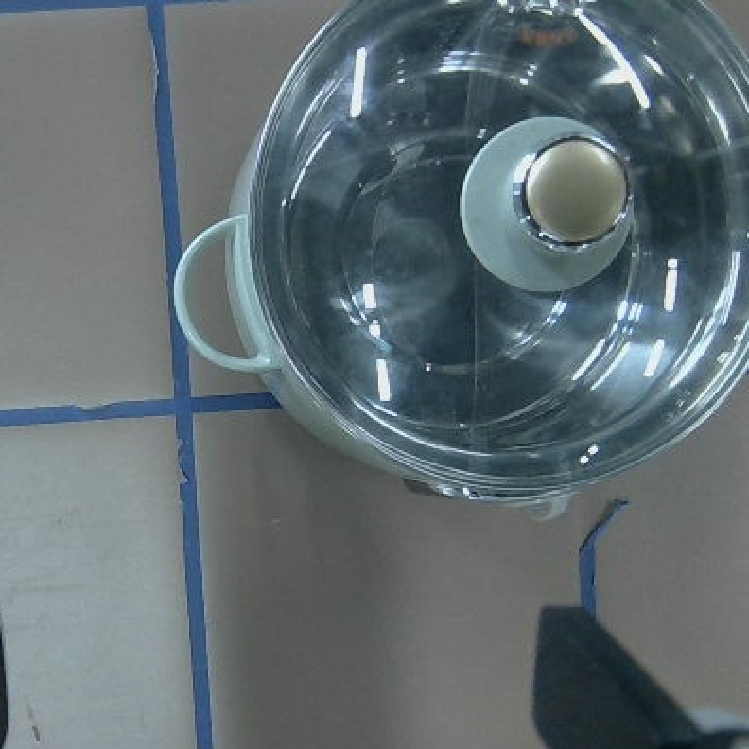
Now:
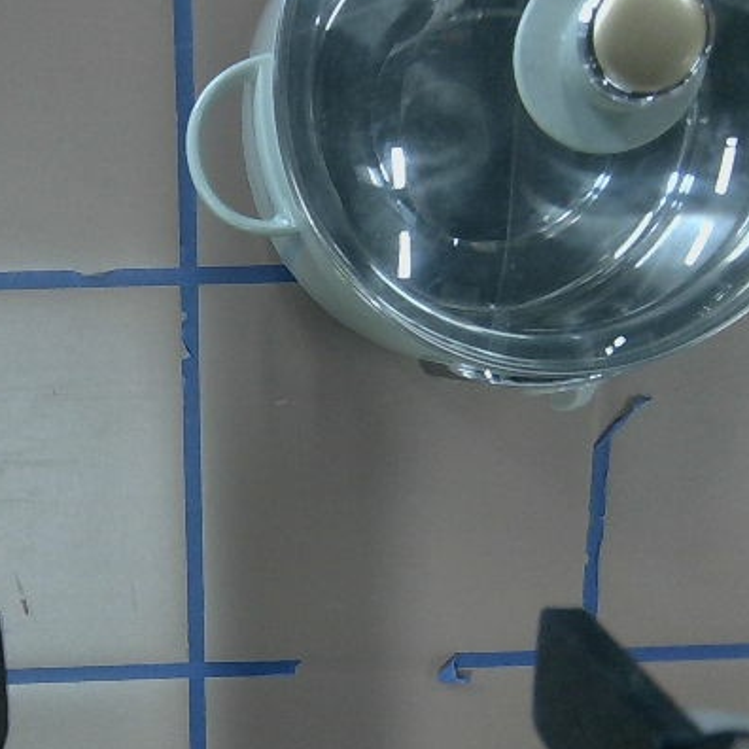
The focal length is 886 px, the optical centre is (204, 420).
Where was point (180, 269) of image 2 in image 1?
[175, 400]
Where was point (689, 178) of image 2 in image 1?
[637, 305]
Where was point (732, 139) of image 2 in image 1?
[674, 267]
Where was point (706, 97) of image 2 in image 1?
[645, 236]
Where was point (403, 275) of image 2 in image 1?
[383, 398]
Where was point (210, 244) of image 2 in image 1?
[202, 377]
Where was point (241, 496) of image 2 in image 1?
[242, 614]
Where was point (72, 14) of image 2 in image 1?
[68, 176]
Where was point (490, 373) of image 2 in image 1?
[468, 490]
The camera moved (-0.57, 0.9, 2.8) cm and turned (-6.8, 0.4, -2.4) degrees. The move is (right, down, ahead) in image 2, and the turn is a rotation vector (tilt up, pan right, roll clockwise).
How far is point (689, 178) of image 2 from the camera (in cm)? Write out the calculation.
Same point in image 1: (637, 305)
Lens distortion: small
With the camera's turn undone = (637, 305) rotated by (6.8, -0.4, 2.4) degrees = (645, 215)
Parallax in x = 645 - 689 = -44 px
Pixels from centre = 645 - 204 = 441 px
Depth = (focal length * move right - pixels from centre * move ahead) / parallax = (886 * (-0.57) - 441 * 2.8) / (-44) = (-505.02 - 1234.8) / (-44) = -1739.82 / (-44) = 39.5 cm
